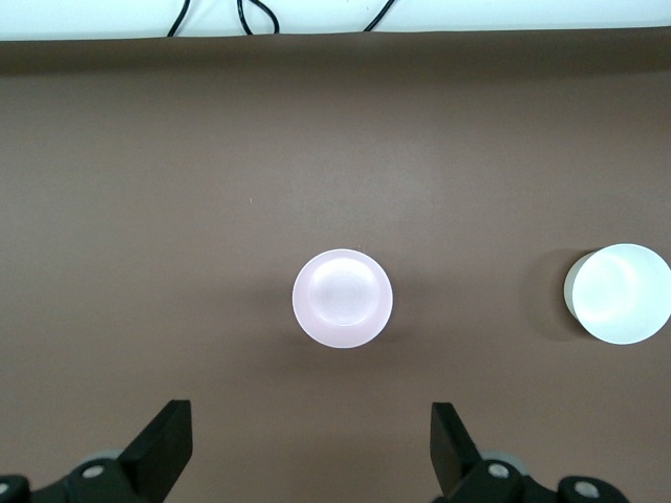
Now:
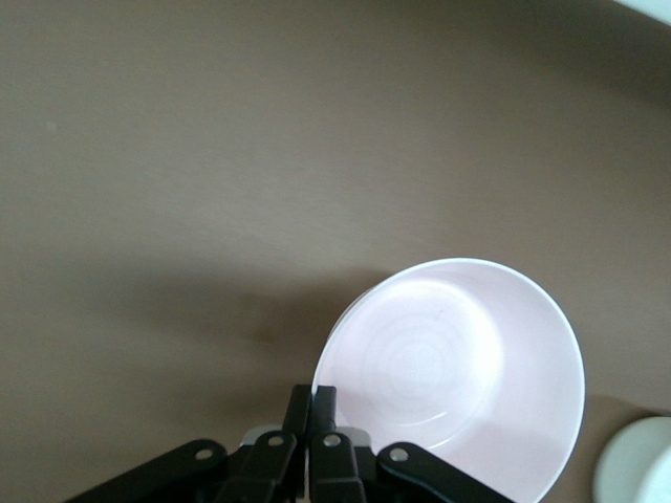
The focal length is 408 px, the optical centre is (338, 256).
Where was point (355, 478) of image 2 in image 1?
on the gripper
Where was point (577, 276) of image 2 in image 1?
[521, 188]
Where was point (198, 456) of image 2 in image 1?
on the gripper
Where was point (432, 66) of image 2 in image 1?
[408, 109]
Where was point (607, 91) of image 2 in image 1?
[510, 83]
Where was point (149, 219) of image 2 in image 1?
[301, 227]
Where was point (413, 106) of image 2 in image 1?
[405, 132]
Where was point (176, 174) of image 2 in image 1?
[306, 203]
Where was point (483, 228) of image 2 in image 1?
[460, 181]
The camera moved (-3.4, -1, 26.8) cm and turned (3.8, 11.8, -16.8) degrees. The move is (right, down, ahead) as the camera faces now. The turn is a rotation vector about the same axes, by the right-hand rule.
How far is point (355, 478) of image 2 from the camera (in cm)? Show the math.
Match in image 1: it moves with the camera, so can't triangulate
Estimated depth ≈ 9.5 cm
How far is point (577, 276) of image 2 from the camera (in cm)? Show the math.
Match in image 1: (521, 188)
Lens distortion: small
Without the rotation = (521, 188) rotated by (-3.8, -11.8, 16.8) degrees = (435, 259)
Parallax in x = 435 − 577 = -142 px
Pixels from centre = 435 − 338 = 97 px
Depth = (focal length × move right − pixels from centre × move ahead) ÷ parallax = (408 × (-3.4) − 97 × 26.8) ÷ (-142) = (-1387.2 − 2599.6) ÷ (-142) = -3986.8 ÷ (-142) = 28.1 cm
